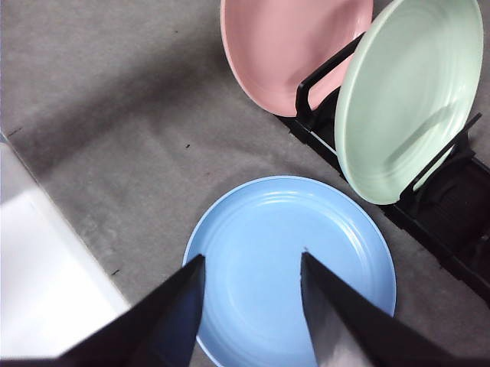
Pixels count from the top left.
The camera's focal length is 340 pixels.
Prompt: If someone blew on the green plate near [409, 88] from the side facing the middle of the photo, which way would it drift in the image, right or left?
Response: right

Prompt: If a pan meant to centre the green plate near [409, 88] went the right way but far too far, which edge of the view would the green plate near [409, 88] drift toward, right or left?
Response: left

